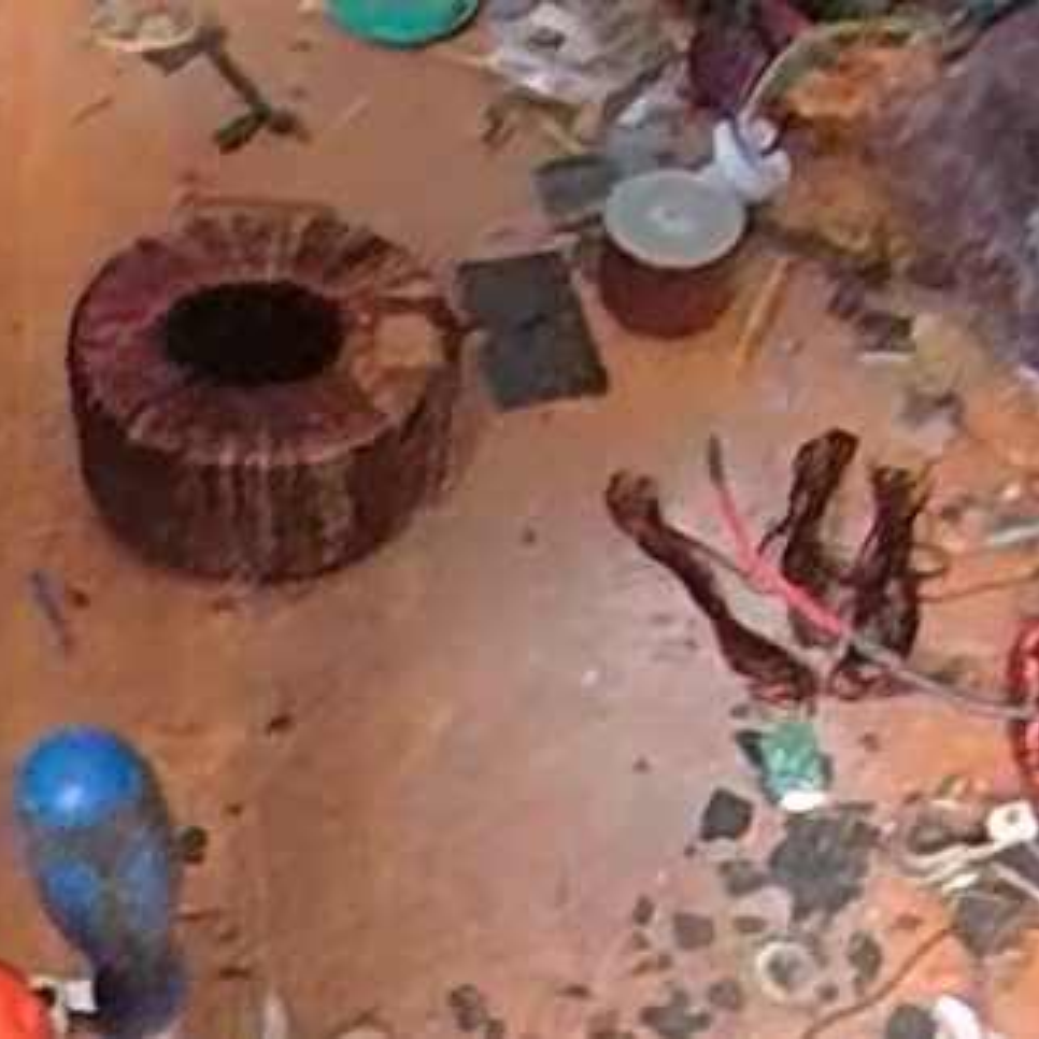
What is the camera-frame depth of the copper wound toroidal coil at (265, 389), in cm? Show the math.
Edges: (68, 379), (463, 379)
True span across the line of sight: about 13.8 cm
Apparent span = 463 - 68 = 395 px
Focal length: about 1950 px
Depth = focal length * true span / apparent span = 1950 * 13.8 / 395 = 68.1 cm
